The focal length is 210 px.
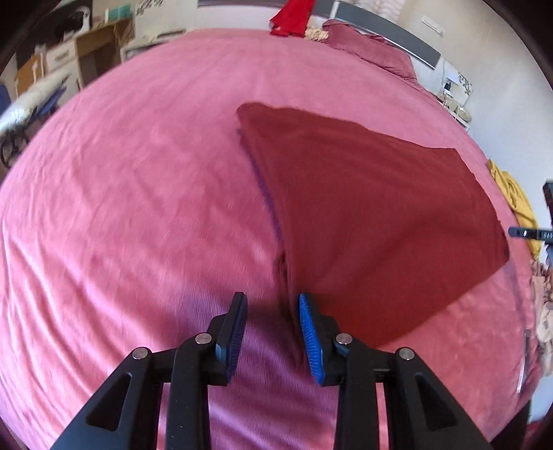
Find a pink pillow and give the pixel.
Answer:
(373, 52)

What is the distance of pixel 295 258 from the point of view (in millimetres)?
136

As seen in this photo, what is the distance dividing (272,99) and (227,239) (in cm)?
21.7

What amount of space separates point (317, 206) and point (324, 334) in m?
0.102

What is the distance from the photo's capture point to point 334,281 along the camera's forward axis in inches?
5.27

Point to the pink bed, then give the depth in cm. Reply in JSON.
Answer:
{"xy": [138, 193], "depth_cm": 14.5}

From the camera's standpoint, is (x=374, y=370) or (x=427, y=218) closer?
(x=374, y=370)

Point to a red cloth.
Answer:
(294, 17)

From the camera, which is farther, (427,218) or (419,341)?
(427,218)

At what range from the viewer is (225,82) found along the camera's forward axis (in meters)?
0.260

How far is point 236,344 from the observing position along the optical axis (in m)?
0.082

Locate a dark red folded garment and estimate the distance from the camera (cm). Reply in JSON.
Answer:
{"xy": [366, 207], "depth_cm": 16.5}

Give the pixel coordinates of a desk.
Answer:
(86,52)

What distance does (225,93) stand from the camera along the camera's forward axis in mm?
239

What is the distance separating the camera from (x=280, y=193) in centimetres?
15.9

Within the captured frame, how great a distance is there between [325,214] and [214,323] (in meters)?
0.109

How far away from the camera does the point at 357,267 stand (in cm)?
14.0

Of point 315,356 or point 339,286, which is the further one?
point 339,286

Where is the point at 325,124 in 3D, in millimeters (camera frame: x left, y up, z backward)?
(-59, 131, -218)

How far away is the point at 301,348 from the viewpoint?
114mm

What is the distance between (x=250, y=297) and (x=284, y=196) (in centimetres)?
7.8

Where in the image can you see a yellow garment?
(515, 197)

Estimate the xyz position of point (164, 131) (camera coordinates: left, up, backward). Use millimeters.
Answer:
(115, 112, -184)
